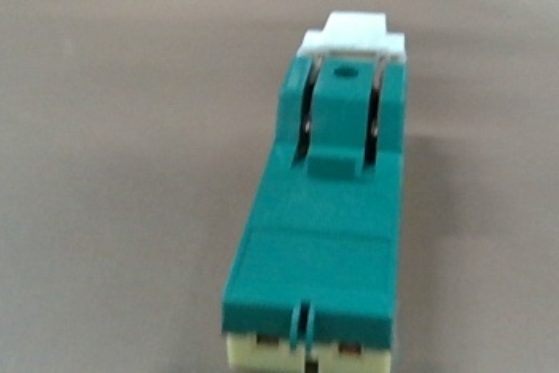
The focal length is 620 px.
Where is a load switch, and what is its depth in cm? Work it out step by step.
Pixel: (324, 235)
Edges: (257, 192), (400, 200)
Apparent size = √((400 − 257)² + (200 − 192)²) = 143 px
Real size ≈ 4.2 cm
Distance from the camera = focal length × real size / apparent size = 620 × 4.2 / 143 = 18.2 cm
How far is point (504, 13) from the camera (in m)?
0.382
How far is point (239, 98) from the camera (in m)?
0.293
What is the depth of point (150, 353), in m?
0.176
